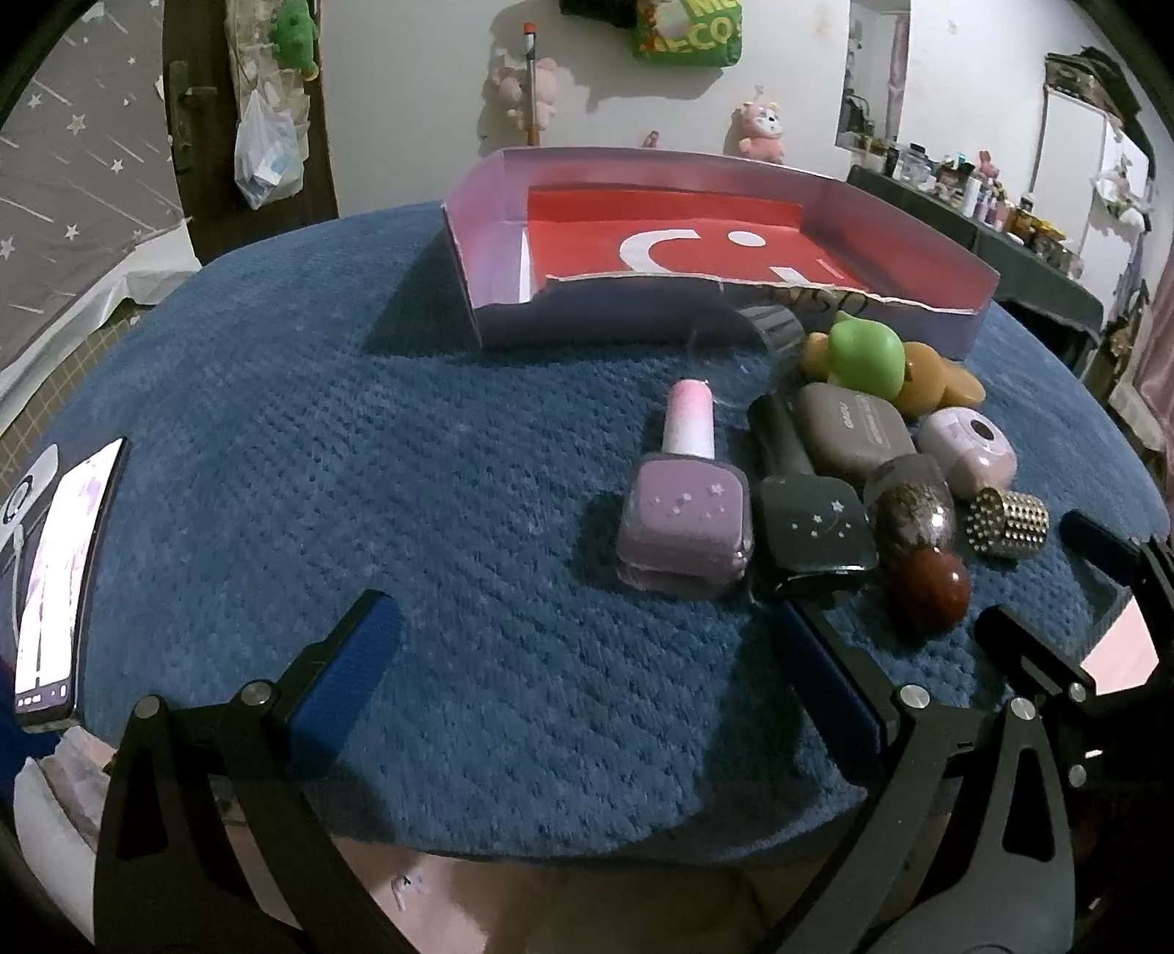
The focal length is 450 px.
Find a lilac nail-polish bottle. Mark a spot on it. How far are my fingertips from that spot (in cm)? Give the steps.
Where the fingertips would meet: pixel (581, 587), depth ≈ 13.1 cm
Lilac nail-polish bottle: pixel (687, 507), depth ≈ 11.7 cm
Forward = object depth - fingertip depth = 11.7 - 13.1 = -1.4 cm
Right of the fingertips ≈ 2.8 cm
Down from the fingertips ≈ -2.5 cm
Straight-line distance = √(forward² + right² + down²) = √((-1.4)² + 2.8² + (-2.5)²) = 4.0 cm
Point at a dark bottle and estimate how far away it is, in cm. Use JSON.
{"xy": [808, 514], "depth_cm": 11.4}
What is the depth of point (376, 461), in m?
0.150
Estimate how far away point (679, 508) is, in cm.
11.7
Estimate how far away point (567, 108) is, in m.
1.083
